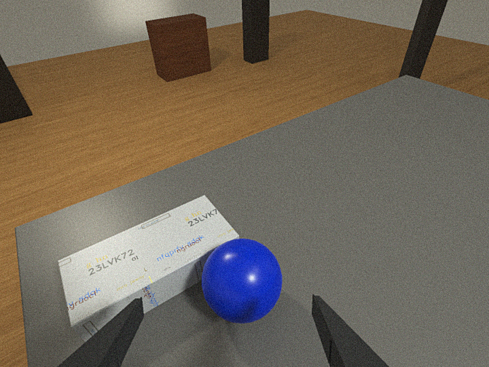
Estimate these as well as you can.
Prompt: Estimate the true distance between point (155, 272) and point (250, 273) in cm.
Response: 9.0 cm

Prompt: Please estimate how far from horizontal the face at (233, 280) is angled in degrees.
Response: 36°

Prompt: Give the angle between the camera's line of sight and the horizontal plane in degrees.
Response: 40°

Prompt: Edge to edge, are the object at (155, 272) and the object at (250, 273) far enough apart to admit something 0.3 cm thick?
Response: yep

